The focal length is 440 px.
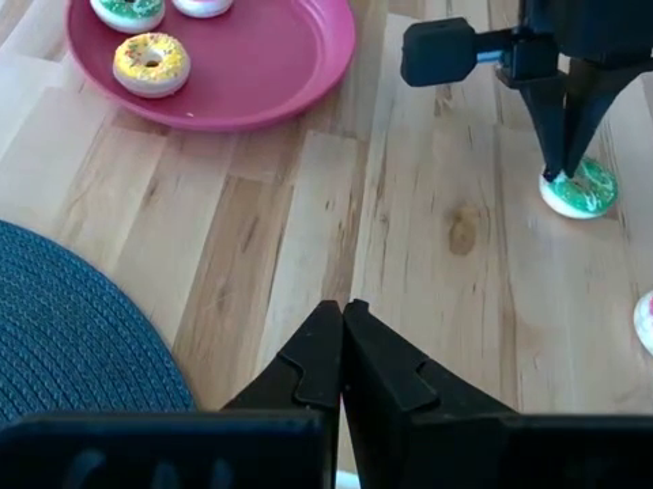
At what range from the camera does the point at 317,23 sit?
1.187 ft

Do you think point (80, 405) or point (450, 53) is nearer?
point (80, 405)

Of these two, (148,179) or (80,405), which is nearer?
(80,405)

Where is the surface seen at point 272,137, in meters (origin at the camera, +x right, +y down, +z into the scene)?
(-0.039, -0.077, 0.317)

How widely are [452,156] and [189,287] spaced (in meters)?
0.211

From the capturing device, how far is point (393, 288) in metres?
0.273

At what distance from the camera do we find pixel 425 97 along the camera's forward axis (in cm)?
36.0

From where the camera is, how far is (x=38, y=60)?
32.1 cm

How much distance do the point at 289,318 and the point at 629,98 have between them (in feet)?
1.201

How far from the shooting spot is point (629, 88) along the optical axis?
0.408 m

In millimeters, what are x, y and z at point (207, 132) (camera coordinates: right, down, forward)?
(-85, -80, 310)

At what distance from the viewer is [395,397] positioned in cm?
6.3

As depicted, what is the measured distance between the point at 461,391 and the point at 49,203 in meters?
0.282

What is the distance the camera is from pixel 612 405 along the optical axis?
258 millimetres

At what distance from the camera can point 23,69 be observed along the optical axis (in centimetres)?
31.4

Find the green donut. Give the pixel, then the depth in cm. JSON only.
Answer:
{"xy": [582, 193], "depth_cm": 30.9}

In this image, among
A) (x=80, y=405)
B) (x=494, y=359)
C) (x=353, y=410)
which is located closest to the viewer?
(x=353, y=410)

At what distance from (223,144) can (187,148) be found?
0.083 feet
